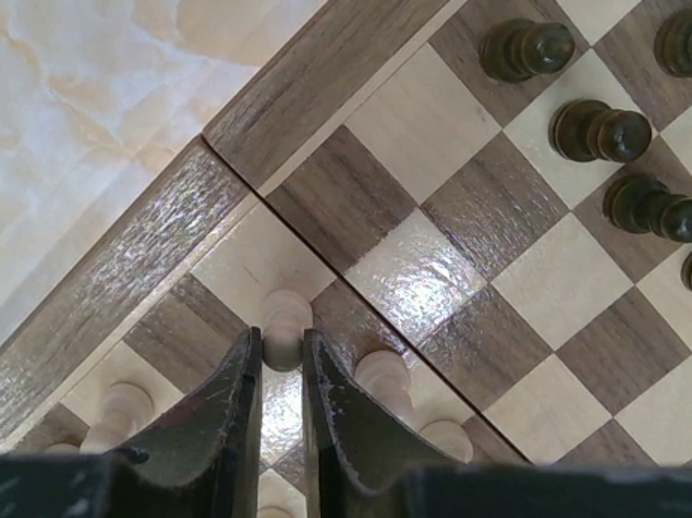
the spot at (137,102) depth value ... 6.8 inches
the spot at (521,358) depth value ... 7.0 inches
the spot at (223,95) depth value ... 6.8 inches
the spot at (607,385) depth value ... 7.2 inches
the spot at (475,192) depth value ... 6.4 inches
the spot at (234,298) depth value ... 6.5 inches
